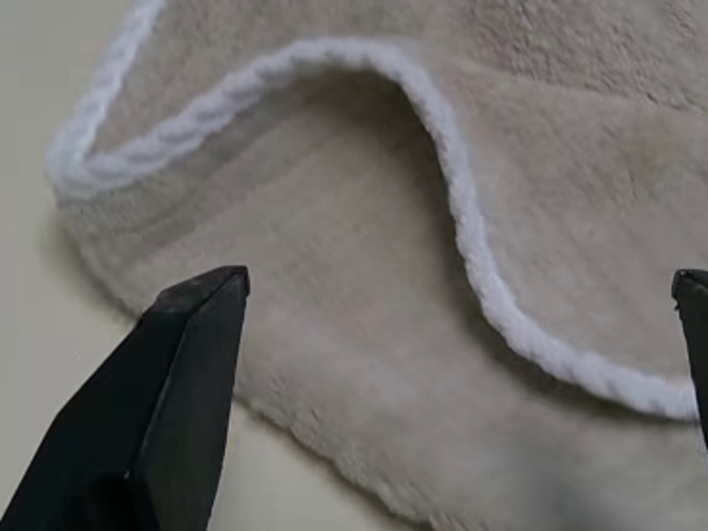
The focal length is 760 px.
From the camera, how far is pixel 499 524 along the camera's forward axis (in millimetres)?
179

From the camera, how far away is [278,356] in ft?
0.68

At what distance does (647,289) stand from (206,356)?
160 millimetres

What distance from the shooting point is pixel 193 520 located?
0.09 m

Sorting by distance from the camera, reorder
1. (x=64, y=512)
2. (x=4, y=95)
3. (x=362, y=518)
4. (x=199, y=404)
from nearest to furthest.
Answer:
(x=64, y=512), (x=199, y=404), (x=362, y=518), (x=4, y=95)

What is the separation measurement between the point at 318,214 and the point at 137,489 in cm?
16.5

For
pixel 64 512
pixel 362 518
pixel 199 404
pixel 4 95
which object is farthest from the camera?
pixel 4 95

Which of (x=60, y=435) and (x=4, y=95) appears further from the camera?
(x=4, y=95)

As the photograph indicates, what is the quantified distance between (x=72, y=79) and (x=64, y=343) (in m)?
0.14

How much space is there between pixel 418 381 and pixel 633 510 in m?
0.06

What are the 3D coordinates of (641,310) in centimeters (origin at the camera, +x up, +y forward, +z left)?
(-1.3, 21.7, -8.3)

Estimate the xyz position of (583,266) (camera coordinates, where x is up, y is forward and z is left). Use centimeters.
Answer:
(0.0, 22.8, -6.9)

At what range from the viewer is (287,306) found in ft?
0.72

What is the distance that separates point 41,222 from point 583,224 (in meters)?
0.17

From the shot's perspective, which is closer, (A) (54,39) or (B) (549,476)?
(B) (549,476)

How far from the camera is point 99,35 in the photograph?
1.068 ft

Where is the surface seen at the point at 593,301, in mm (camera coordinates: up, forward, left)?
(-10, 219, -69)

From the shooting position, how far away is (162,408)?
84 mm

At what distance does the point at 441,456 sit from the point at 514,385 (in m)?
0.03

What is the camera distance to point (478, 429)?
19.7 cm

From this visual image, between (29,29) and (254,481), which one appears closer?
(254,481)

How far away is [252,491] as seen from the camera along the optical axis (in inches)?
7.39

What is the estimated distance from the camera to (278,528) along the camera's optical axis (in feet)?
0.60
